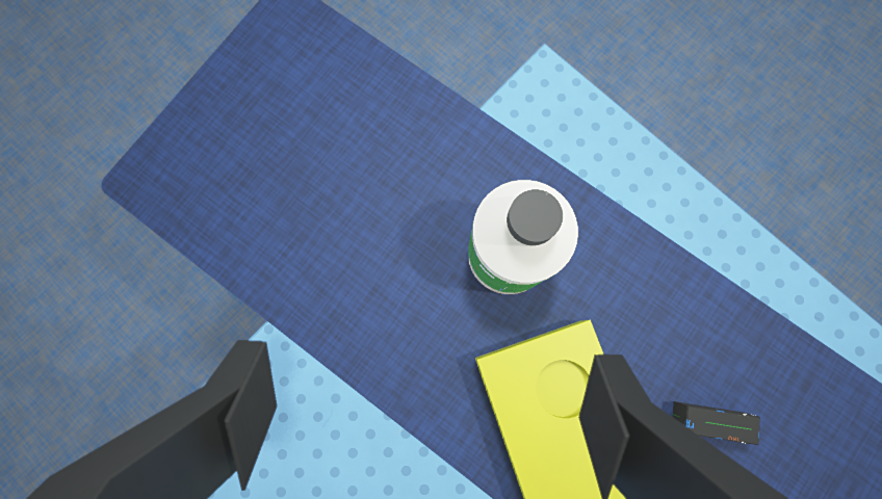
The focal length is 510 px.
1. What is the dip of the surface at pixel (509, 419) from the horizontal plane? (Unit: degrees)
0
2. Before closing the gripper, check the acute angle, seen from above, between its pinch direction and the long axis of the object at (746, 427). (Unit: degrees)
6
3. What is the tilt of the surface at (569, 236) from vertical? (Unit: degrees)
37
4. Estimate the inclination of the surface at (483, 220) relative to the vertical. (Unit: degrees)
37
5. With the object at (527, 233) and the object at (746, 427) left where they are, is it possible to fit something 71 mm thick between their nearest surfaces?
Yes
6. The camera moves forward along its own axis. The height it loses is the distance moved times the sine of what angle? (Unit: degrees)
80
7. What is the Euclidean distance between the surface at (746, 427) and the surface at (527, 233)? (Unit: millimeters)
237
